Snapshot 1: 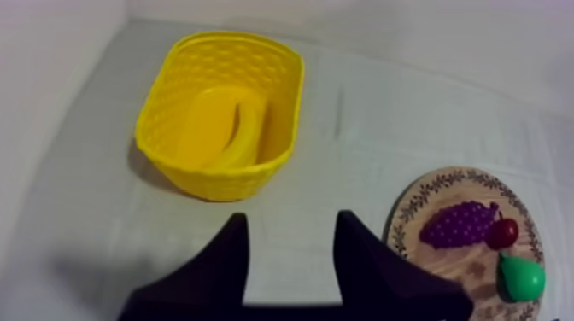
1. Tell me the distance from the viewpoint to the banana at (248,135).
50 cm
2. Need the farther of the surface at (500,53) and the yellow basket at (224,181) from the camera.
the surface at (500,53)
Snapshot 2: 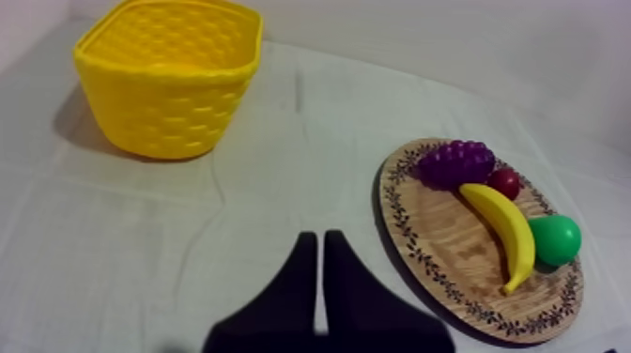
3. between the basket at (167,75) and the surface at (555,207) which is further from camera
the surface at (555,207)
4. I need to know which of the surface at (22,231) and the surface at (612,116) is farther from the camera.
the surface at (612,116)
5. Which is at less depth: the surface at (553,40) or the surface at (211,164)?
the surface at (211,164)
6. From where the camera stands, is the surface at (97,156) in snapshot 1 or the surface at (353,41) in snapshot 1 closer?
the surface at (97,156) in snapshot 1
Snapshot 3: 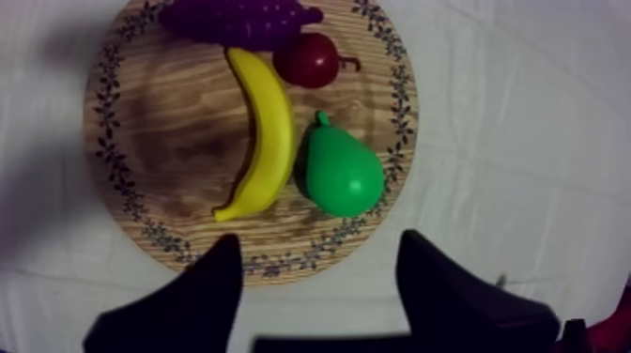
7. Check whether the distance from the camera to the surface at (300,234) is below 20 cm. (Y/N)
N
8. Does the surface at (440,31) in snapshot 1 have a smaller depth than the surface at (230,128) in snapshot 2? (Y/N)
N
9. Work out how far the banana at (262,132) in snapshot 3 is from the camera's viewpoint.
30 cm
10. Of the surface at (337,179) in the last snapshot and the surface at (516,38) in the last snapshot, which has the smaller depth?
the surface at (337,179) in the last snapshot
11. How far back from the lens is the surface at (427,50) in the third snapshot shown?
38 cm
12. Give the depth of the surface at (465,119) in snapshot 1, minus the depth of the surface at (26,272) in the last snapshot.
31 cm
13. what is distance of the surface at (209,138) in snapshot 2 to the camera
36 cm
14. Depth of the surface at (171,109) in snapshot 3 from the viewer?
30 cm
